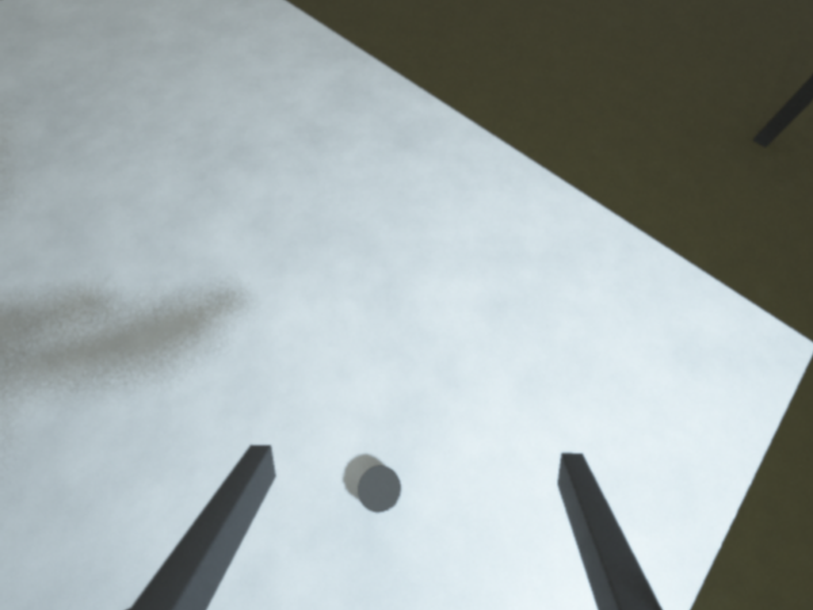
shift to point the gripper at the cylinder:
0.040 meters to the left, 0.162 meters down.
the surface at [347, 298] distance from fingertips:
0.309 meters.
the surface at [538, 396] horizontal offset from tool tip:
0.089 meters to the right.
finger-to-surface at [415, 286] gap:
0.310 meters.
